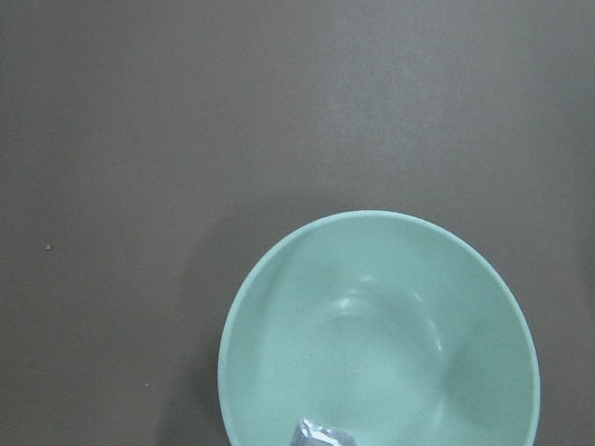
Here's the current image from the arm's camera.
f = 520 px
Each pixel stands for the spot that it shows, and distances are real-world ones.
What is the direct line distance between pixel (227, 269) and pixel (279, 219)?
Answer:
About 1.5 in.
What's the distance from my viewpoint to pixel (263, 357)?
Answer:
About 9.5 in.
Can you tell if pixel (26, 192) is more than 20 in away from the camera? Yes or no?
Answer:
No.
